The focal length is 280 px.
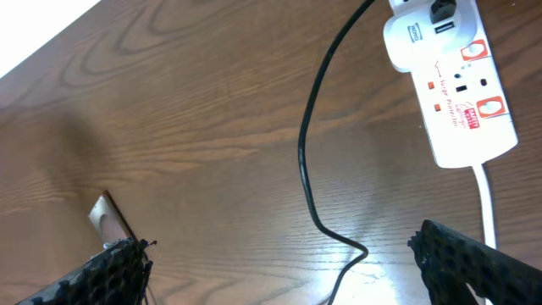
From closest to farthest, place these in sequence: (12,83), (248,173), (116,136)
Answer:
(248,173) → (116,136) → (12,83)

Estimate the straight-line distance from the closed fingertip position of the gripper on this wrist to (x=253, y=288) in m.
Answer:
0.344

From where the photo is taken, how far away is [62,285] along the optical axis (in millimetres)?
64

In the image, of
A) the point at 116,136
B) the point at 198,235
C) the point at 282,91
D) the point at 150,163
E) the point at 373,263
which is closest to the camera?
the point at 373,263

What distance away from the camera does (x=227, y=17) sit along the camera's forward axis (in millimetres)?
393

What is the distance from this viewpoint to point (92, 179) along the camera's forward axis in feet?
1.822

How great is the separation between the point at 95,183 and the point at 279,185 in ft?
1.339

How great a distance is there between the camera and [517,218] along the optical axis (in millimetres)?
258

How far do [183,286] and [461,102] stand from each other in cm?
47.0

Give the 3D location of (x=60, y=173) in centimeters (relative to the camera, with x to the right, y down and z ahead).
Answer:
(-46.4, 4.9, 60.7)

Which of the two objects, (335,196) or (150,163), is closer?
(335,196)

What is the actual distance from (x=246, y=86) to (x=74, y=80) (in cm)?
42.0

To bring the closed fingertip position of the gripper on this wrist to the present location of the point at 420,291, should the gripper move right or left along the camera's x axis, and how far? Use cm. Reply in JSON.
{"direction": "right", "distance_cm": 4.6}

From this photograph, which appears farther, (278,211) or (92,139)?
(92,139)

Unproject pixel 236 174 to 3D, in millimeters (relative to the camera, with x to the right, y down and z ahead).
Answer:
(-46, 34, 399)

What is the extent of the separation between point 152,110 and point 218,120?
0.452ft

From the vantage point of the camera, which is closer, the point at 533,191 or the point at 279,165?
the point at 533,191

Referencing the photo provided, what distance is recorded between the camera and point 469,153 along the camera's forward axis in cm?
25.1

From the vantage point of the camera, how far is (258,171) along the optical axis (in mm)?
382

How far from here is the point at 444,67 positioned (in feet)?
0.842

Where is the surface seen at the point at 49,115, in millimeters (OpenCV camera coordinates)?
(-495, -80, 615)

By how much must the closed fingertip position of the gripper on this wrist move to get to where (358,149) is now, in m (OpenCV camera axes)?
(0.105, -0.037, 0.226)

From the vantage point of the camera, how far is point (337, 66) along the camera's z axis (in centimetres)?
32.7

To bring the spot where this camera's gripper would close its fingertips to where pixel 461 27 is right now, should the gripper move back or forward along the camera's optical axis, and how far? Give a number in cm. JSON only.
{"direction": "forward", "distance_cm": 13.0}

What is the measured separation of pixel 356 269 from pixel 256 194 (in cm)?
15.9

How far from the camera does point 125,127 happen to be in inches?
19.71

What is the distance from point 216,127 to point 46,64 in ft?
1.616
